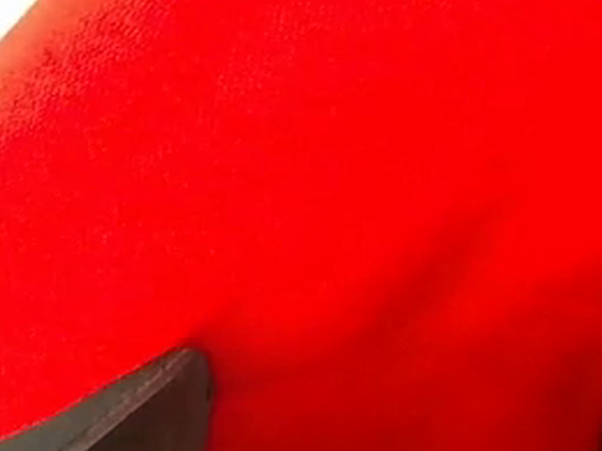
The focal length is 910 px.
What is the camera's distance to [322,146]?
0.462 feet

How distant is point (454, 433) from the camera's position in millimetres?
147

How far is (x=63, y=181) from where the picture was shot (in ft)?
0.47

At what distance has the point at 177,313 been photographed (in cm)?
14.6

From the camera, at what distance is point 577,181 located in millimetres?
140

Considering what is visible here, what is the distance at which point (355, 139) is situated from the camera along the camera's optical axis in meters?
0.14

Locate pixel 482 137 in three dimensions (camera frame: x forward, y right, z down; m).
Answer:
(0.140, 0.028, -0.014)

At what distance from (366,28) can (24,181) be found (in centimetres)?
5.6

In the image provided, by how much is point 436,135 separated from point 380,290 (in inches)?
1.01

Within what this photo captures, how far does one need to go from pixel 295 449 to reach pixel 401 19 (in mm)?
71

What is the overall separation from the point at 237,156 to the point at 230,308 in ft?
0.08

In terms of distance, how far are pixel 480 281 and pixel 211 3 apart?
0.192 ft

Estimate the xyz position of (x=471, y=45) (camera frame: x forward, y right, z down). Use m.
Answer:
(0.138, 0.026, -0.027)

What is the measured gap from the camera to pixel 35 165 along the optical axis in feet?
0.47

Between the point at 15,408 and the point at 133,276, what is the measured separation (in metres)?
0.03

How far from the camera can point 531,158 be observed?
14.0 cm

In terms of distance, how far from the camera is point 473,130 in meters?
0.14

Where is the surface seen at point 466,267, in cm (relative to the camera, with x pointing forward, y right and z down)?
(14.2, 2.6, 0.7)
